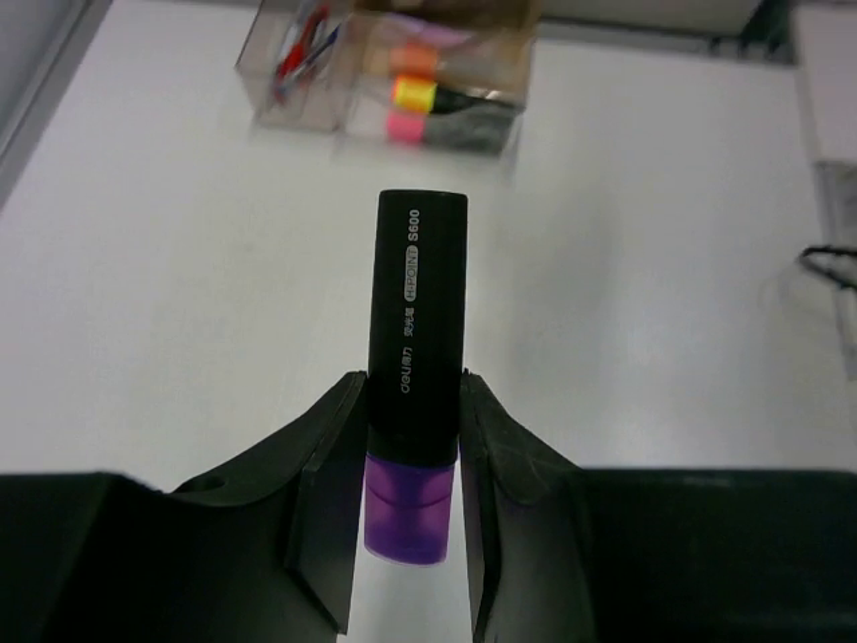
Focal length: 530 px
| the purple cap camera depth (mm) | 142 |
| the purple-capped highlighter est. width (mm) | 25 |
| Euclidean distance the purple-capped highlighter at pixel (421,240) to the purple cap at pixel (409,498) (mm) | 69 |
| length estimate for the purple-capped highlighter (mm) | 101 |
